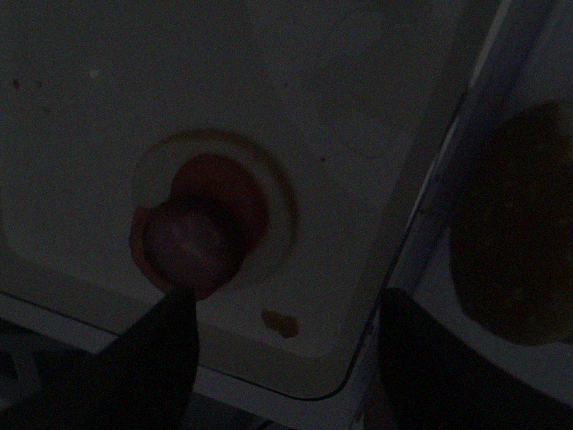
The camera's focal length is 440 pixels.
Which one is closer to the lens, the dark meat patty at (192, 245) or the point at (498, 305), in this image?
The point at (498, 305)
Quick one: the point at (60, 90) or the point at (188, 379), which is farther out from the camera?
The point at (60, 90)
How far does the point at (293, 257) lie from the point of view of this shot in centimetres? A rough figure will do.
25 centimetres
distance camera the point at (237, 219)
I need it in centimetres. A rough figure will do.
22 centimetres
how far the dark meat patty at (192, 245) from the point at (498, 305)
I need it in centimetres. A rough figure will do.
13 centimetres
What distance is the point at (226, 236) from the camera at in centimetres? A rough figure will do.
21 centimetres
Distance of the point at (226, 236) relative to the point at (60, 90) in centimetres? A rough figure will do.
12 centimetres
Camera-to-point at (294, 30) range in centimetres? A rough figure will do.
20 centimetres
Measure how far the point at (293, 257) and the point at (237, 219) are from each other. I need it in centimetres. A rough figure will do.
5 centimetres
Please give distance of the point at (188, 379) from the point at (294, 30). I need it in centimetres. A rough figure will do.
15 centimetres
